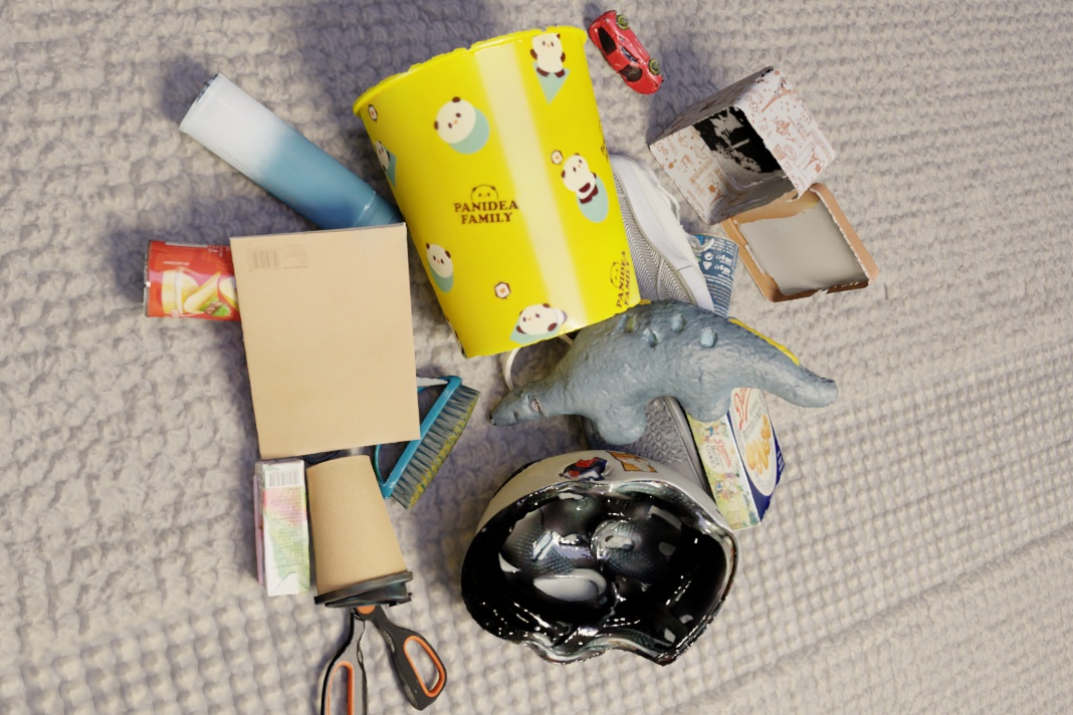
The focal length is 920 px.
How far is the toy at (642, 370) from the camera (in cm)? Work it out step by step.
Edge pixels: (491, 421), (796, 364)
Actual span across the view ≈ 31.3 cm
Span in pixels = sqrt((796 - 491)^2 + (421 - 364)^2) = 310 px
Depth = focal length * actual span / span in pixels = 920 * 31.3 / 310 = 92.9 cm
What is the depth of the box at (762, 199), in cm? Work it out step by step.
Edge pixels: (707, 97), (838, 292)
Actual span across the view ≈ 27.1 cm
Span in pixels = sqrt((838 - 707)^2 + (292 - 97)^2) = 235 px
Depth = focal length * actual span / span in pixels = 920 * 27.1 / 235 = 106.1 cm
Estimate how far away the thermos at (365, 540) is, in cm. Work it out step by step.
Edge pixels: (358, 454), (358, 606)
Actual span across the view ≈ 14.3 cm
Span in pixels = 606 - 454 = 152 px
Depth = focal length * actual span / span in pixels = 920 * 14.3 / 152 = 86.6 cm
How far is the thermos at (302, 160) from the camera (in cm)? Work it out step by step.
Edge pixels: (203, 88), (395, 223)
Actual span across the view ≈ 22.2 cm
Span in pixels = sqrt((395 - 203)^2 + (223 - 88)^2) = 235 px
Depth = focal length * actual span / span in pixels = 920 * 22.2 / 235 = 86.9 cm
